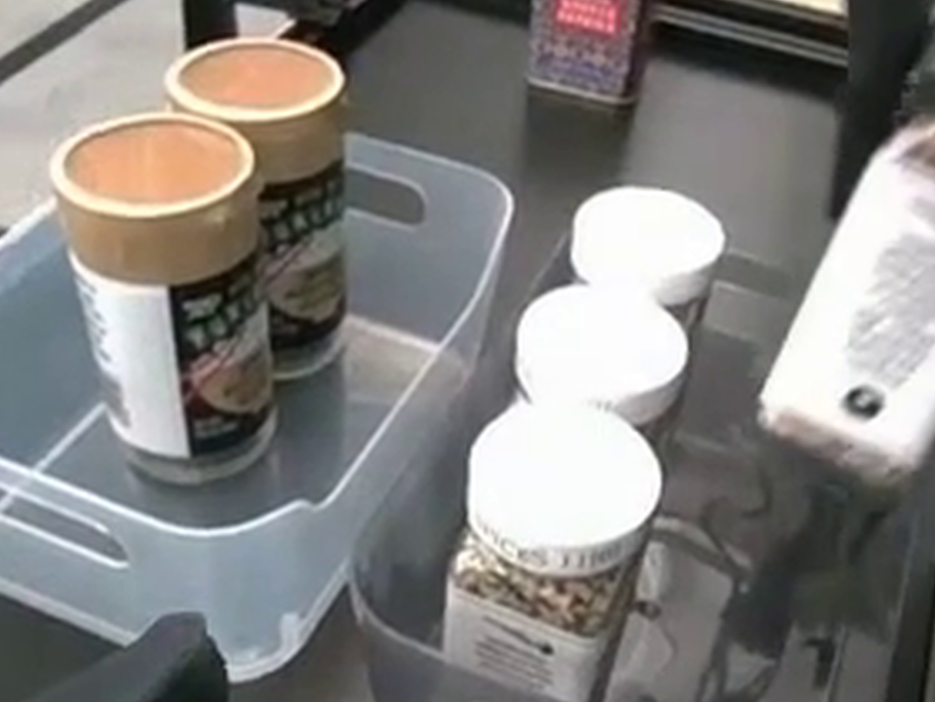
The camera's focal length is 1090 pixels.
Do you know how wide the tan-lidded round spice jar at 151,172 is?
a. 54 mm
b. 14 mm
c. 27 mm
a
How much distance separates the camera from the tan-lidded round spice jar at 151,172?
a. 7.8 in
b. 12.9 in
b
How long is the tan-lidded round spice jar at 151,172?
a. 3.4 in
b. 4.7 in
b
